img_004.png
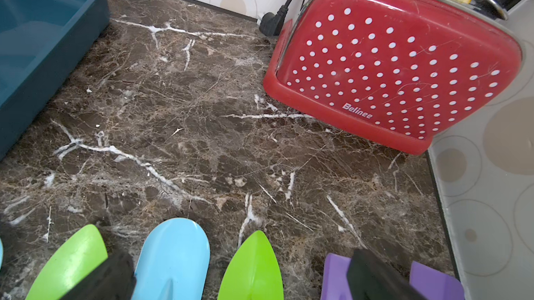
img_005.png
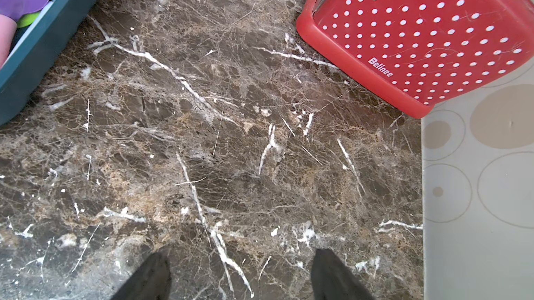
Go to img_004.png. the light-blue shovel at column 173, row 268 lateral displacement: 7cm to the left
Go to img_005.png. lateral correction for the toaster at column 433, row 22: right
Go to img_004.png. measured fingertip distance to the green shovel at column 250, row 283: 19cm
